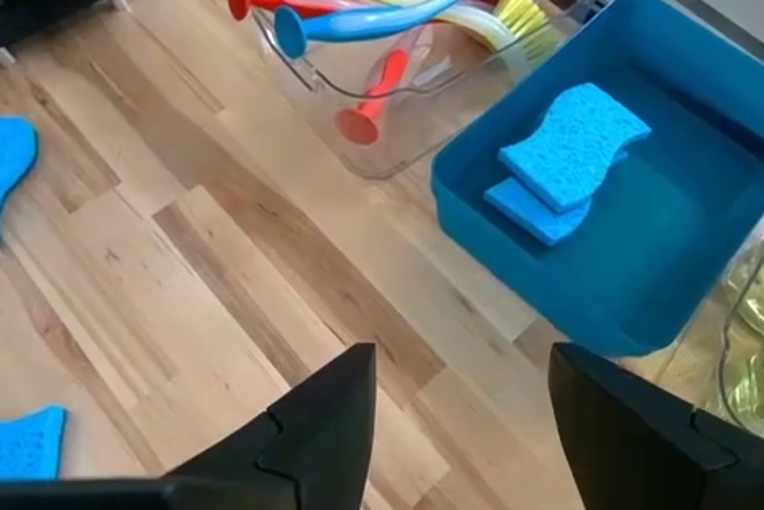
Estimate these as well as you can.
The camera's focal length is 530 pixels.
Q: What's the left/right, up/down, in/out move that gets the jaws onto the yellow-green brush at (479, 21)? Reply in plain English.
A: 3 cm to the right, 9 cm up and 35 cm forward to reach the yellow-green brush at (479, 21).
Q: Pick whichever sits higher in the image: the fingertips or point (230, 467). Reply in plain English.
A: In the image, the fingertips appear higher than point (230, 467).
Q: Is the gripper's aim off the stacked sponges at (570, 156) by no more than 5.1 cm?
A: no
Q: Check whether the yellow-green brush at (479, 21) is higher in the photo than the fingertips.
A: Yes.
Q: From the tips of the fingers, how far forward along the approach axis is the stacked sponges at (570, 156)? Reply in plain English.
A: The stacked sponges at (570, 156): 29 cm.
